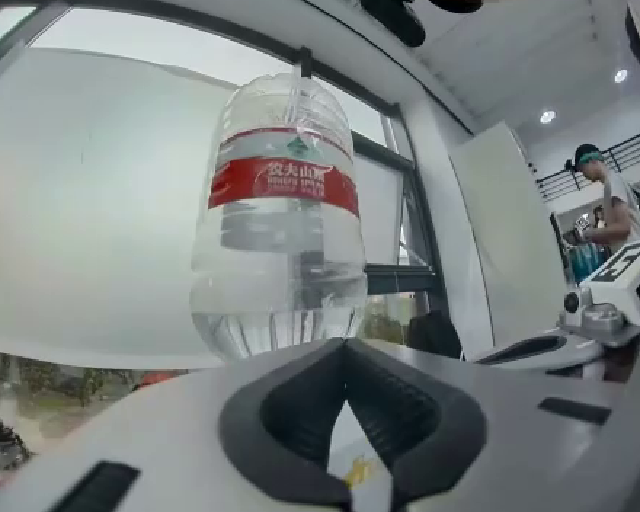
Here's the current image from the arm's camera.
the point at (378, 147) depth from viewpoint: 1281 mm
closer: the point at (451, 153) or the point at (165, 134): the point at (165, 134)
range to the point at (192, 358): 643 mm
